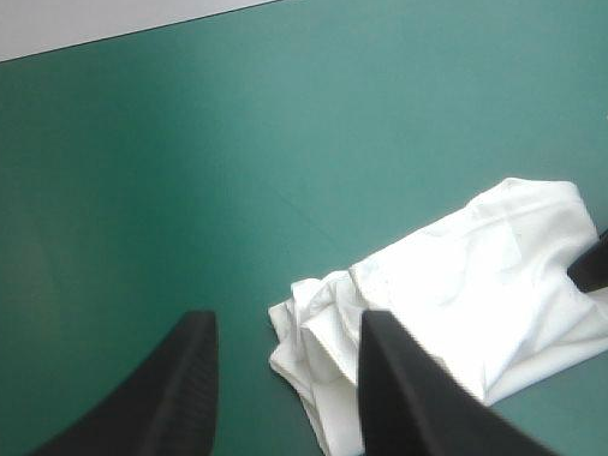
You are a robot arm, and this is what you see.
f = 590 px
[request] whats closer to the camera point <67, 133> or point <607, 345>
[reply] point <607, 345>
[request] How distant is point <607, 345> from point <3, 180> (cm)? Just the number.
[reply] 52.4
[request] Checking: how far is the T-shirt at <472, 287> from point <239, 241> (cm)? Just the number.
[reply] 19.3
[request] The T-shirt at <472, 287> — depth (cm)? Just the number.
[reply] 48.1
